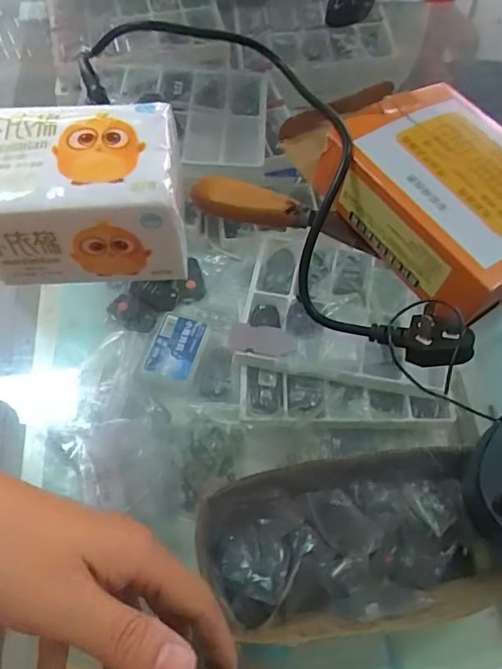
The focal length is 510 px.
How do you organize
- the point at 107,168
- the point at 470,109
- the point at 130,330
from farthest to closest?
the point at 130,330
the point at 470,109
the point at 107,168

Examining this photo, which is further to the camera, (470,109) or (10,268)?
(470,109)

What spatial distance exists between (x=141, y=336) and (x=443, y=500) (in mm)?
384

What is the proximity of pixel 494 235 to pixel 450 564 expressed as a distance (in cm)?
36.9

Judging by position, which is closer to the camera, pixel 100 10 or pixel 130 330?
pixel 130 330

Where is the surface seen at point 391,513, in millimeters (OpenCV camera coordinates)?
(139, 177, 500)

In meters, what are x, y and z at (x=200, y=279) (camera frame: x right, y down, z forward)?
(-0.068, -0.074, 0.678)

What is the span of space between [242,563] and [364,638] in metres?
0.150

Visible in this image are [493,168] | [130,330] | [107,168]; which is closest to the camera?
[107,168]

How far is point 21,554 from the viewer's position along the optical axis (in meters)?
0.176

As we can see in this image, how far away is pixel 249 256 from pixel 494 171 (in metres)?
0.407

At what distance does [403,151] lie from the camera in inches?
12.37

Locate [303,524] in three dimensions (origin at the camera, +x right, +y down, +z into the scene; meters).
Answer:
(0.052, 0.186, 0.497)

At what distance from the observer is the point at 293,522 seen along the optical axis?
0.493 metres

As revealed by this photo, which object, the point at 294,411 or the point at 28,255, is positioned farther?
the point at 294,411

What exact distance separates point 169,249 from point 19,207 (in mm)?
82

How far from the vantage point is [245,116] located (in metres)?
0.652

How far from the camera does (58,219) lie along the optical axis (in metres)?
0.271

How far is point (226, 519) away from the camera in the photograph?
0.488 m

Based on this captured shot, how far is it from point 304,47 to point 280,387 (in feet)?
1.879

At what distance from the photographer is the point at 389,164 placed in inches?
12.41

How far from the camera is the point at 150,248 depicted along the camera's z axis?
297mm

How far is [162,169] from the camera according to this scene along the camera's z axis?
0.913 feet
